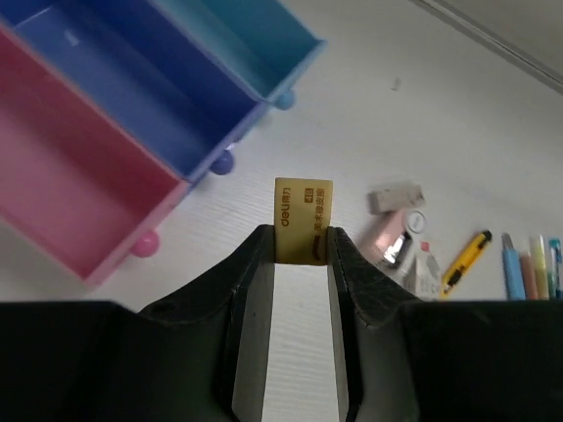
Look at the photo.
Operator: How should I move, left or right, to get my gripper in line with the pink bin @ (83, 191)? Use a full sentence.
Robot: To bring the tool in line with the pink bin @ (83, 191), nudge it left.
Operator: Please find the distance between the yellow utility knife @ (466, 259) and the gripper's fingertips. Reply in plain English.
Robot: Straight-line range from the fingertips to the yellow utility knife @ (466, 259): 29.2 cm.
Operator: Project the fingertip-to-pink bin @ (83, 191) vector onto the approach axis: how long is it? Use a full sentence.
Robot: Counting only the direction the gripper points, the pink bin @ (83, 191) is ahead of the jaw tips by 8.2 cm.
